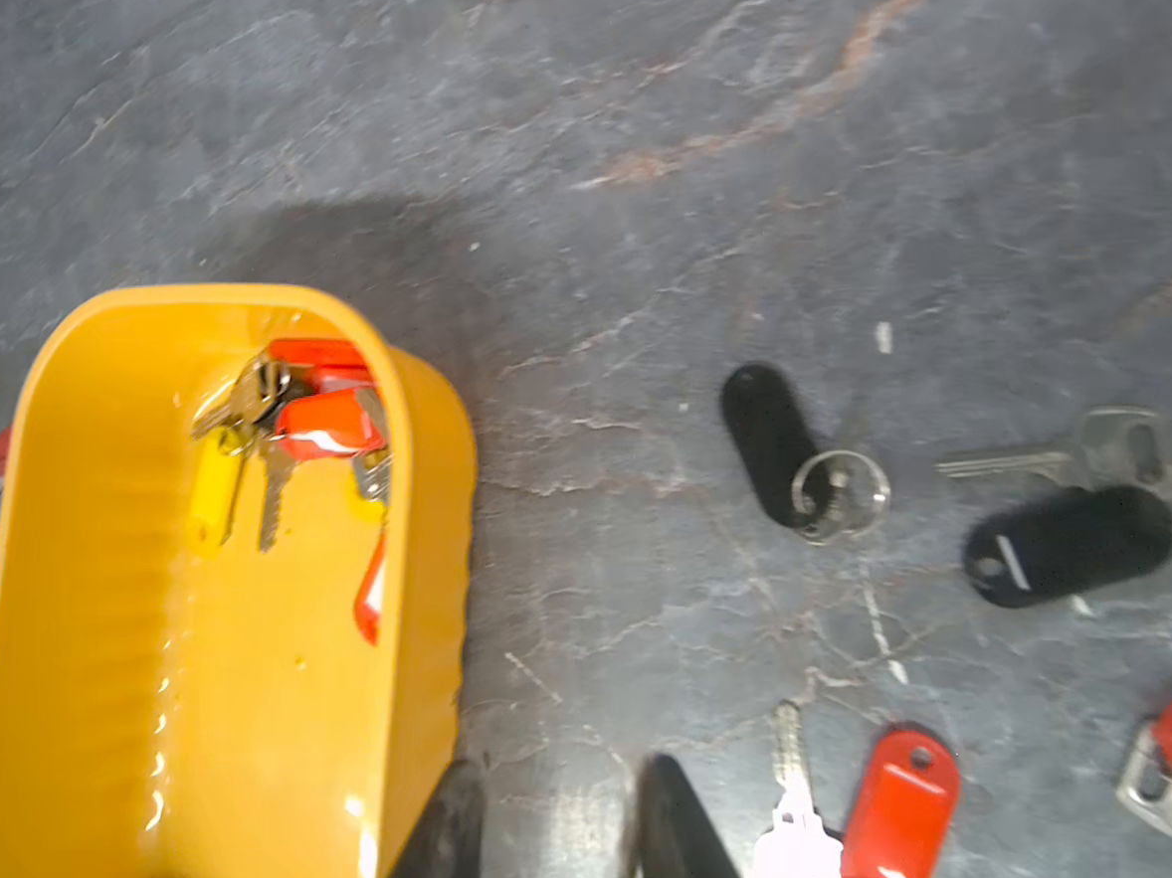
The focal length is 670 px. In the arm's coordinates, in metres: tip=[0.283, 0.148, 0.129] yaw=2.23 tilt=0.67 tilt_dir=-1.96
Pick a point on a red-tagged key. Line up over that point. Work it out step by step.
Red-tagged key: at (909, 786)
Spot straight below the gripper: (712, 608)
Error right in the image ≈ 0.054 m
Error up in the image ≈ -0.040 m
Image right, in the arm's axes = (cos(yaw), sin(yaw)) = (cos(2.23), sin(2.23)) = (-0.612, 0.790)
Image up, in the arm's axes = (-sin(yaw), cos(yaw)) = (-0.790, -0.612)
Move = error right * image right + error up * image up = 0.054 * (-0.612, 0.790) + (-0.040) * (-0.790, -0.612) = (-0.001, 0.067) m
Goal = tip + move = (0.283, 0.148) + (-0.001, 0.067) = (0.282, 0.215) m
Distance to move = sqrt((-0.001)^2 + 0.067^2) = 0.067 m
Already lined up (within 0.02 m)? 0.067 >= 0.02, so no
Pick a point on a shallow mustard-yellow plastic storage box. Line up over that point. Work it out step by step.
Shallow mustard-yellow plastic storage box: at (213, 753)
Spot straight below the gripper: (712, 608)
Error right in the image ≈ -0.199 m
Error up in the image ≈ -0.066 m
Image right, in the arm's axes = (cos(yaw), sin(yaw)) = (cos(2.23), sin(2.23)) = (-0.612, 0.790)
Image up, in the arm's axes = (-sin(yaw), cos(yaw)) = (-0.790, -0.612)
Move = error right * image right + error up * image up = -0.199 * (-0.612, 0.790) + (-0.066) * (-0.790, -0.612) = (0.174, -0.117) m
Goal = tip + move = (0.283, 0.148) + (0.174, -0.117) = (0.457, 0.031) m
Distance to move = sqrt(0.174^2 + (-0.117)^2) = 0.210 m
Already lined up (within 0.02 m)? 0.210 >= 0.02, so no
